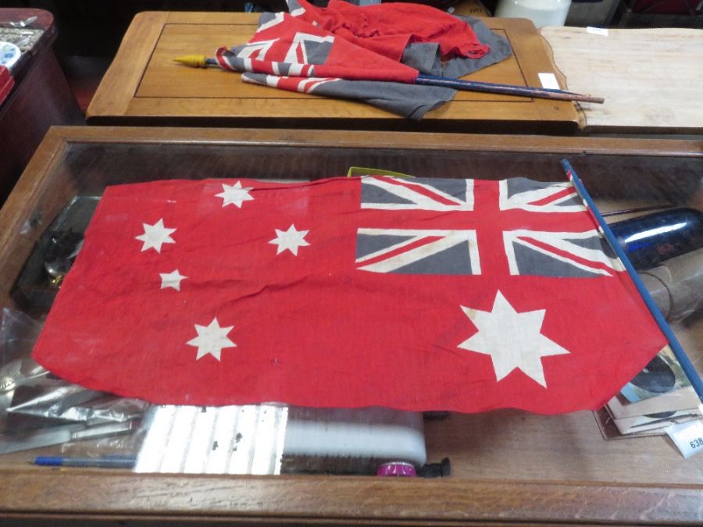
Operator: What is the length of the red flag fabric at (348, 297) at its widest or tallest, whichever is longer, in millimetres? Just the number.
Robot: 777
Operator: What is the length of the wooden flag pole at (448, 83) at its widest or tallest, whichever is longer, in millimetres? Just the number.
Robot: 793
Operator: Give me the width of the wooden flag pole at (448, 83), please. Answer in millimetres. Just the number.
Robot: 12
